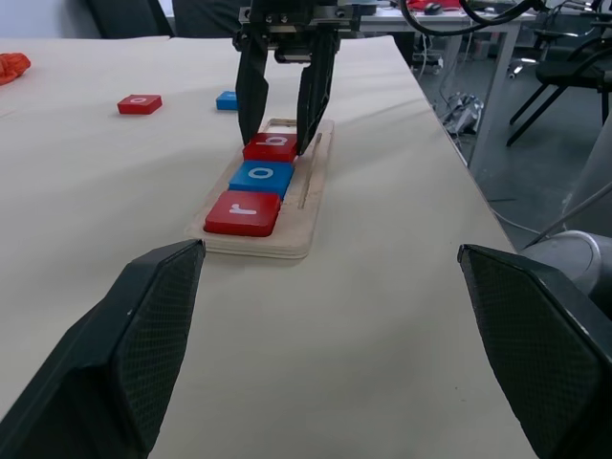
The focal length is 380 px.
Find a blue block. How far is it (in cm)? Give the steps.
Location: (255, 176)
Endpoints: (236, 172), (289, 181)
Span in pixels = √((289 - 236)² + (181 - 172)²) = 54 px
True span ≈ 3.0 cm
Distance = focal length · true span / span in pixels = 380 · 3.0 / 54 = 21.1 cm
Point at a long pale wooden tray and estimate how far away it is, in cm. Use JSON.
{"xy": [290, 241], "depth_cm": 16.8}
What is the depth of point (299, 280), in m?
0.16
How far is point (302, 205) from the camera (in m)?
0.19
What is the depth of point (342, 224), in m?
0.19
